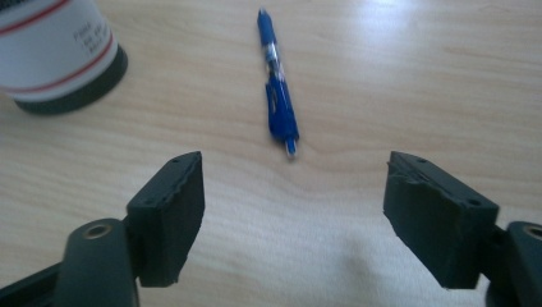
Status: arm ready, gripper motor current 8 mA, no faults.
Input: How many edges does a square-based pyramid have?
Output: Eight edges
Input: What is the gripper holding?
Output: Nothing, it's empty.
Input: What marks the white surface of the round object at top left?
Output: It has red bands and some dark printed lettering.
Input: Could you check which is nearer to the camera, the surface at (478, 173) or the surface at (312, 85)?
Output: The surface at (478, 173)
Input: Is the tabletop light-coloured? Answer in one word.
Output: Yes
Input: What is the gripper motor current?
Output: 8 mA
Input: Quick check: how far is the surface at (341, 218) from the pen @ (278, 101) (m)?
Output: 0.078 meters
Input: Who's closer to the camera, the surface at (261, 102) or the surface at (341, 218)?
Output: The surface at (341, 218)
